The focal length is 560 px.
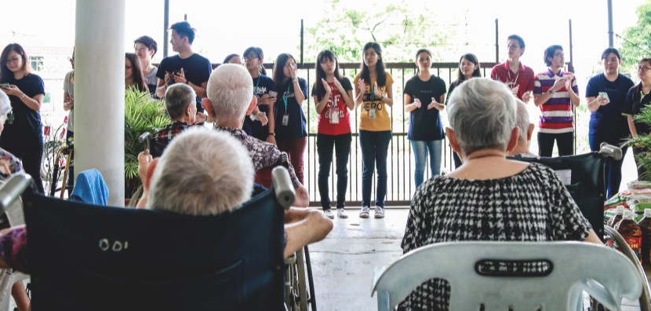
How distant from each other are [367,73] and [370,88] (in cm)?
16

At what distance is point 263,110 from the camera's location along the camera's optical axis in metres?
5.65

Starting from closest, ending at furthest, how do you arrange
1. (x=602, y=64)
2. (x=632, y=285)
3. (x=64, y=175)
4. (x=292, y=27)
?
(x=632, y=285)
(x=64, y=175)
(x=602, y=64)
(x=292, y=27)

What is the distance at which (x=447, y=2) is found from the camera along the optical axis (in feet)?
73.1

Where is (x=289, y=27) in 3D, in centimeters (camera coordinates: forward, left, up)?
(1878, 118, 422)

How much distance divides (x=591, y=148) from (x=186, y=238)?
5262 millimetres

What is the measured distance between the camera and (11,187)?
1175mm

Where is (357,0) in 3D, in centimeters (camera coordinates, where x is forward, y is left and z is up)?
(2195, -124, 602)

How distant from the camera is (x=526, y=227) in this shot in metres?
1.42

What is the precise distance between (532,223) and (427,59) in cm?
458

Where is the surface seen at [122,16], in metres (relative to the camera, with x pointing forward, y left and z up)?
(4.08, 1.44, 0.99)

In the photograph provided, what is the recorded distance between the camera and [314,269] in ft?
12.9

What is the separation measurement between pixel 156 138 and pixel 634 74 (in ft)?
75.3

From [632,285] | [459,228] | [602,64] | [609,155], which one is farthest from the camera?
[602,64]

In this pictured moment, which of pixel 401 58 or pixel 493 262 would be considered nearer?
pixel 493 262

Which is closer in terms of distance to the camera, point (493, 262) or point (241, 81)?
point (493, 262)

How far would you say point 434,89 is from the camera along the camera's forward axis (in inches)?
230

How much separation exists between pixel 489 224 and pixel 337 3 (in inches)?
834

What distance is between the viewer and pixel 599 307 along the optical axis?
2.33 m

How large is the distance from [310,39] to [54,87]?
8973 mm

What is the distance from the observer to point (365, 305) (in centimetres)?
317

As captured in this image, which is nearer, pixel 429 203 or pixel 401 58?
pixel 429 203

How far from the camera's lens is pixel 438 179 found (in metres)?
1.55
